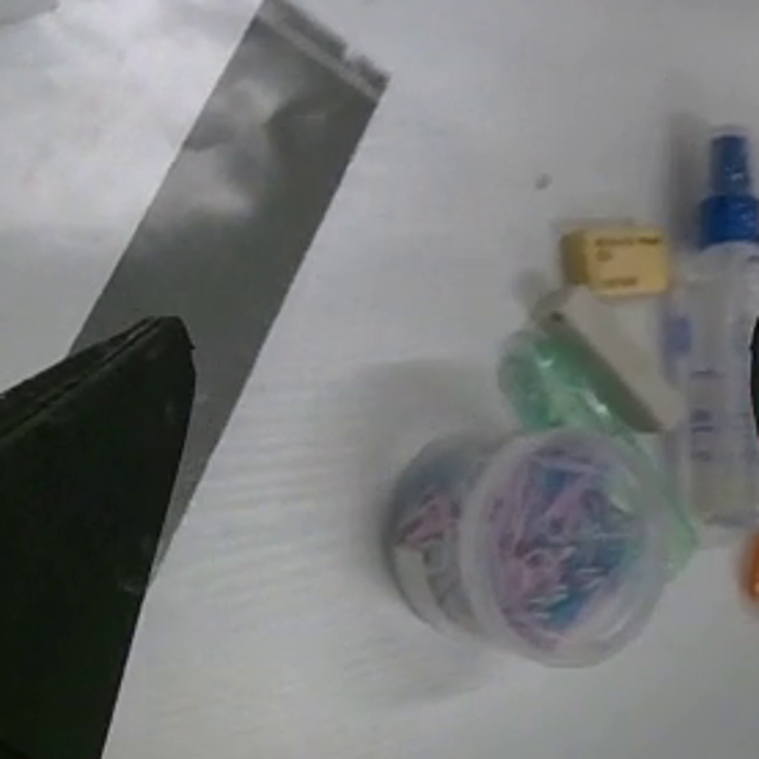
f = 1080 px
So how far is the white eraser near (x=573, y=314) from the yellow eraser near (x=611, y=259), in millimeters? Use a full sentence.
The actual distance between the white eraser near (x=573, y=314) and the yellow eraser near (x=611, y=259) is close to 27 millimeters.
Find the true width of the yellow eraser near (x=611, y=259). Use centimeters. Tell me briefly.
Width-wise, the yellow eraser near (x=611, y=259) comes in at 2.2 centimeters.
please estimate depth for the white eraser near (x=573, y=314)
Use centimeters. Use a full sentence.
In this image, the depth of the white eraser near (x=573, y=314) is roughly 32.4 centimeters.
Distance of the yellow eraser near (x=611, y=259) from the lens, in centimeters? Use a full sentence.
From the lens, the yellow eraser near (x=611, y=259) is about 34.2 centimeters away.
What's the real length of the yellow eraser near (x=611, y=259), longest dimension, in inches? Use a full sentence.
At its longest, the yellow eraser near (x=611, y=259) measures roughly 1.4 inches.
